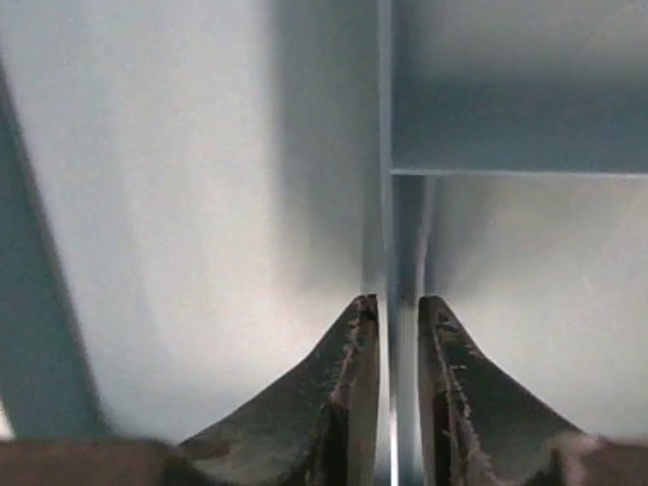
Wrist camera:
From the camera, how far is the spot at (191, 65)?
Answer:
13.1 cm
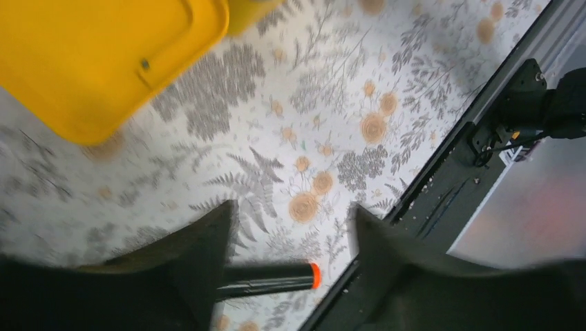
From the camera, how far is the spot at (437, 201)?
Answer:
47.4 cm
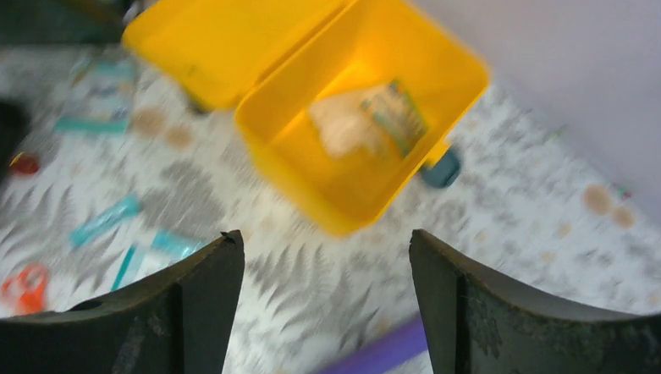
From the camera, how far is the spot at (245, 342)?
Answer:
38.3 cm
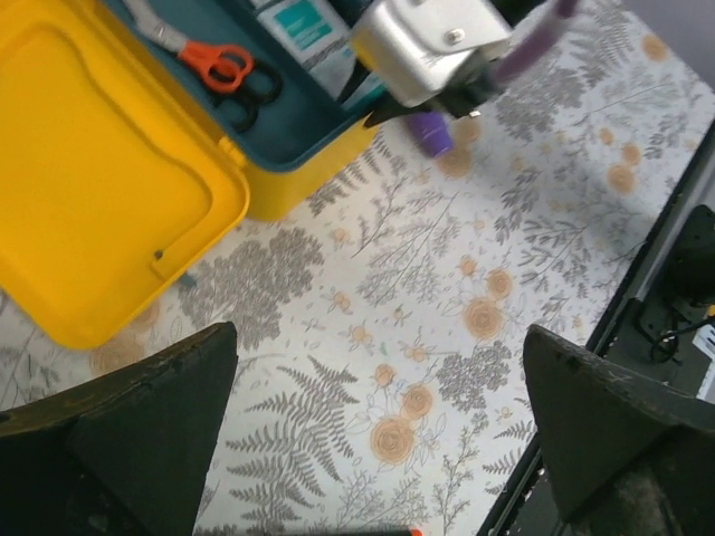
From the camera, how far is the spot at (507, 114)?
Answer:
53.9 cm
